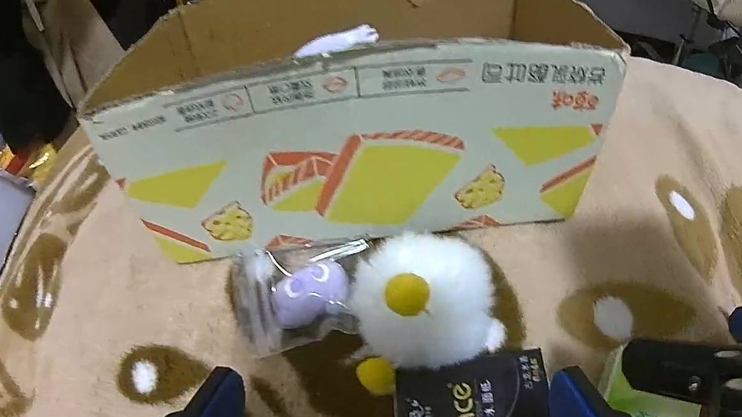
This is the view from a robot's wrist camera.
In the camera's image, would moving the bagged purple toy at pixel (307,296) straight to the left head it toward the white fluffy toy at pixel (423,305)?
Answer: no
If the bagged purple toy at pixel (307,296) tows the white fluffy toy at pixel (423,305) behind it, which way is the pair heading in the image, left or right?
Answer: left
